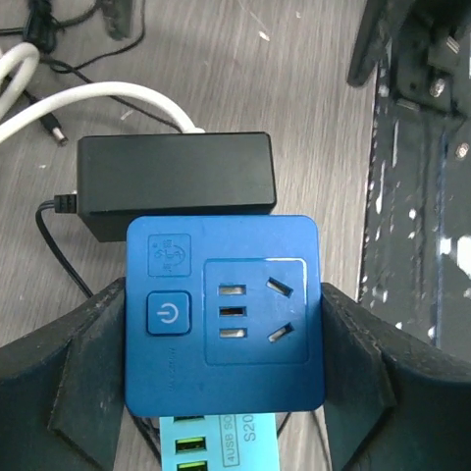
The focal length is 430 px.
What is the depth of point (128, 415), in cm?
23.1
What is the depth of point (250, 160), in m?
0.153
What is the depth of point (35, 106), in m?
0.226
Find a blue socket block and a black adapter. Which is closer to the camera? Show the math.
Blue socket block: pixel (223, 270), depth: about 12.7 cm
Black adapter: pixel (148, 174), depth: about 14.8 cm
Depths: 12.7 < 14.8
Closer: blue socket block
